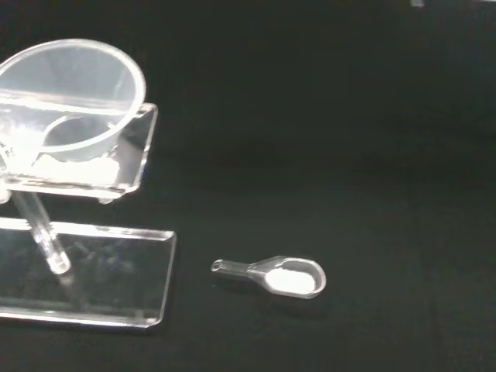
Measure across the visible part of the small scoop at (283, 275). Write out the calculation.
Physical size ≈ 10.9 cm
Opposite edges: (212, 267), (325, 281)
Apparent size = √((325 - 212)² + (281 - 267)²) = 114 px
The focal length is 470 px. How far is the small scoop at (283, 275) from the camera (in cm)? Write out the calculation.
Distance from the camera = focal length × physical size / apparent size = 470 × 10.9 / 114 = 44.9 cm
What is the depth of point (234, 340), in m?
0.416
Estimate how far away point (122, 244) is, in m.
0.466
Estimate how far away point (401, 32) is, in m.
0.737
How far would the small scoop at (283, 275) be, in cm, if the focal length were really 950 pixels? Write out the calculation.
Distance from the camera = focal length × physical size / apparent size = 950 × 10.9 / 114 = 90.8 cm
